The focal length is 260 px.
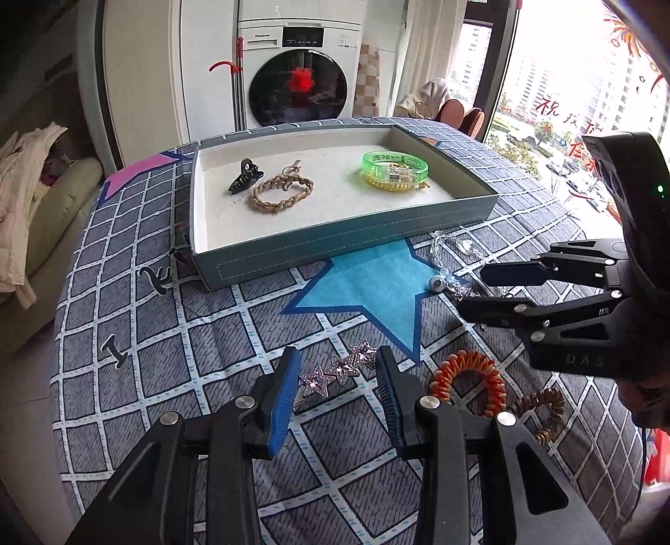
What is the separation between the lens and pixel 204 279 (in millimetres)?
152

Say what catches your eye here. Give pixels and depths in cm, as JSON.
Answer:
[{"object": "grid-patterned desk cloth", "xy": [167, 335], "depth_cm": 13.9}, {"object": "pink glittery three-star hair clip", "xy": [335, 371], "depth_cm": 13.7}, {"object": "shallow grey-blue rectangular tray", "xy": [344, 242], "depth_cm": 18.3}]

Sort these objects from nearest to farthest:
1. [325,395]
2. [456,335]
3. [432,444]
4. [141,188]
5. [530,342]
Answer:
[432,444]
[530,342]
[325,395]
[456,335]
[141,188]

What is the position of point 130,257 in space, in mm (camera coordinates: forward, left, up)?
(179, 189, 27)

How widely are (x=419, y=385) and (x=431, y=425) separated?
0.068 ft

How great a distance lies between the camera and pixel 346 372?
0.450ft

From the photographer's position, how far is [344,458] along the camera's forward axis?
10.8 centimetres

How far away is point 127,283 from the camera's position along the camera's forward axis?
0.162 metres

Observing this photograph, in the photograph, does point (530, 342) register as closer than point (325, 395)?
Yes

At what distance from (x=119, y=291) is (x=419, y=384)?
0.222 metres

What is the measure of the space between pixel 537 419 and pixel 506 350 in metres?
0.057

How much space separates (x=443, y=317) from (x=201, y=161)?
1.027 ft

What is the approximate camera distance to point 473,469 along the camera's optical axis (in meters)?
0.101

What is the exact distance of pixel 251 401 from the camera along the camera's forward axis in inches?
3.05

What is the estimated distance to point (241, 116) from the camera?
83.8 cm

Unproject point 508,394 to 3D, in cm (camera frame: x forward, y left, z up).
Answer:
(13.1, -11.1, -7.0)

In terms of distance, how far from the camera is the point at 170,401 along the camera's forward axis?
0.114 metres

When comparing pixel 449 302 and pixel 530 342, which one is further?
pixel 449 302
